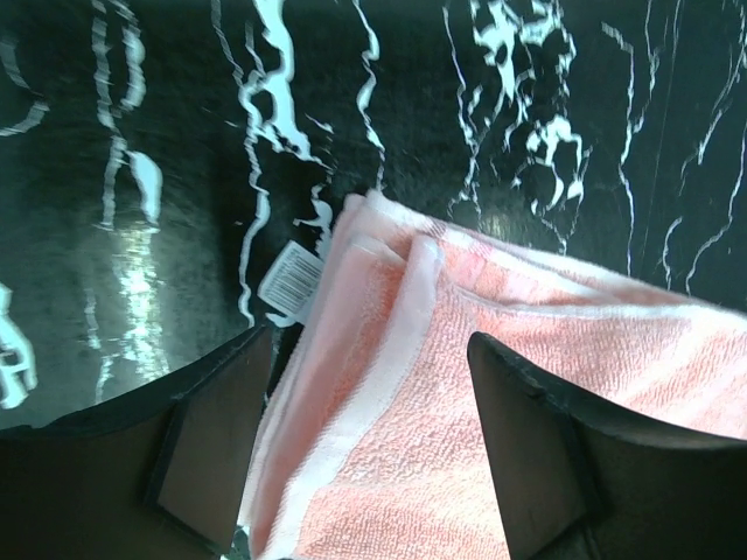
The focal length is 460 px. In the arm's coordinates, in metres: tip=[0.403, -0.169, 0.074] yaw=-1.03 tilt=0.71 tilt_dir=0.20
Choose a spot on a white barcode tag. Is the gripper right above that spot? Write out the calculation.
White barcode tag: pixel (288, 285)
Spot straight below the gripper: (346, 316)
Offset right in the image ≈ -0.020 m
Offset up in the image ≈ 0.007 m
Image right, in the arm's axes = (cos(yaw), sin(yaw)) = (cos(-1.03), sin(-1.03)) = (0.515, -0.857)
Image up, in the arm's axes = (-sin(yaw), cos(yaw)) = (0.857, 0.515)
Move = offset right × image right + offset up × image up = -0.020 × (0.515, -0.857) + 0.007 × (0.857, 0.515) = (-0.004, 0.021) m
Goal = tip + move = (0.403, -0.169) + (-0.004, 0.021) = (0.399, -0.148) m
Length of the move = √((-0.004)² + 0.021²) = 0.021 m
Lined up (within 0.02 m)? 0.021 ≥ 0.02, so no
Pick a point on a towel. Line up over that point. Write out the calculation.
Towel: pixel (369, 467)
Spot straight below the gripper: (346, 316)
Offset right in the image ≈ 0.008 m
Offset up in the image ≈ -0.065 m
Image right, in the arm's axes = (cos(yaw), sin(yaw)) = (cos(-1.03), sin(-1.03)) = (0.515, -0.857)
Image up, in the arm's axes = (-sin(yaw), cos(yaw)) = (0.857, 0.515)
Move = offset right × image right + offset up × image up = 0.008 × (0.515, -0.857) + (-0.065) × (0.857, 0.515) = (-0.052, -0.040) m
Goal = tip + move = (0.403, -0.169) + (-0.052, -0.040) = (0.351, -0.209) m
Length of the move = √((-0.052)² + (-0.040)²) = 0.066 m
Lined up before moving (within 0.02 m)? 0.066 ≥ 0.02, so no
